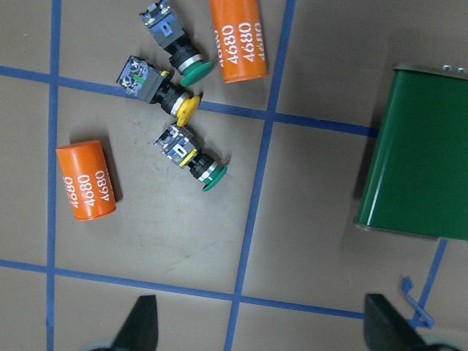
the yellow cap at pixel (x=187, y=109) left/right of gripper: Left.
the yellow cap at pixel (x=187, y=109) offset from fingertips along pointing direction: 19 cm.
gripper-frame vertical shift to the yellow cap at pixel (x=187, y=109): 11 cm up.
